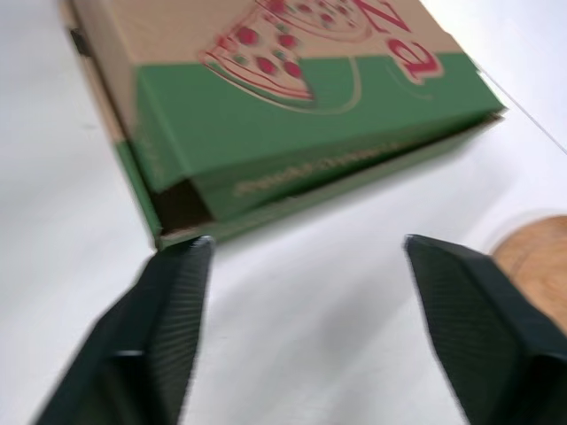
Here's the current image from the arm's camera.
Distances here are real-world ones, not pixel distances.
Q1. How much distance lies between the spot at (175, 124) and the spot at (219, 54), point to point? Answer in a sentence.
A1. The segment joining the spot at (175, 124) and the spot at (219, 54) has a length of 1.7 inches.

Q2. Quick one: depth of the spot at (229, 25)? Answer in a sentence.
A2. Along the camera's viewing axis, the spot at (229, 25) is 6.0 inches out.

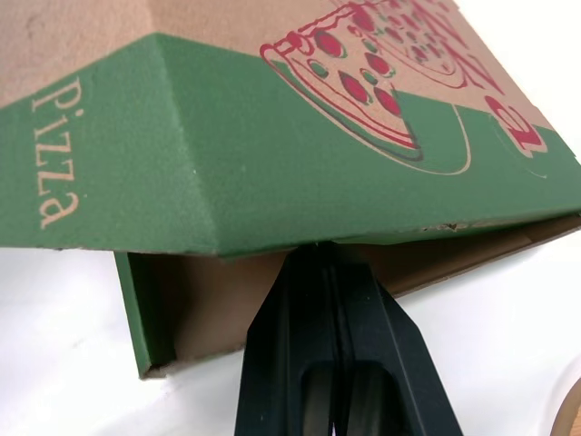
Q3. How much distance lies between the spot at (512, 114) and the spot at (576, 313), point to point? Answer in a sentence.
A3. The segment joining the spot at (512, 114) and the spot at (576, 313) has a length of 5.5 inches.

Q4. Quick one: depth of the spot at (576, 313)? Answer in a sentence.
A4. Along the camera's viewing axis, the spot at (576, 313) is 8.4 inches out.

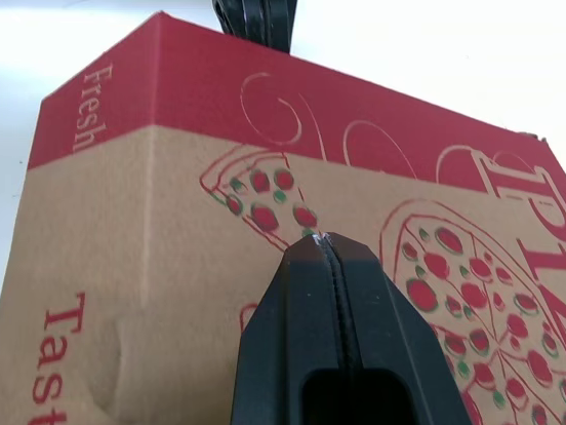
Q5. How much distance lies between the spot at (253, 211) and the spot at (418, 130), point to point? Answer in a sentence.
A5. The segment joining the spot at (253, 211) and the spot at (418, 130) has a length of 3.6 inches.

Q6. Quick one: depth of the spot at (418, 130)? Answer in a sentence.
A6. Along the camera's viewing axis, the spot at (418, 130) is 6.4 inches out.

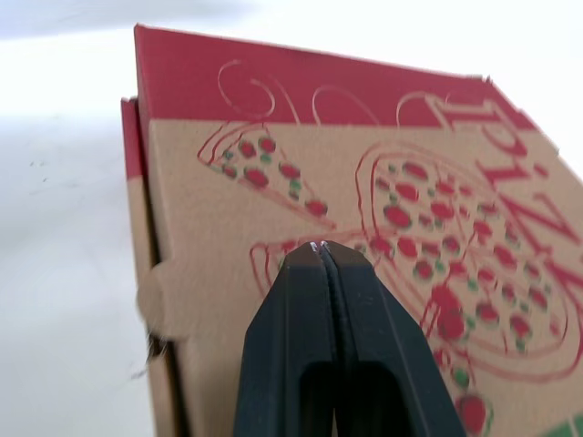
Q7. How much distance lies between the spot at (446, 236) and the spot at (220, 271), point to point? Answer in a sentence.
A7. The segment joining the spot at (446, 236) and the spot at (220, 271) has a length of 3.3 inches.

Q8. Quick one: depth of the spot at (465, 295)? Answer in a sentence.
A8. Along the camera's viewing axis, the spot at (465, 295) is 4.6 inches out.

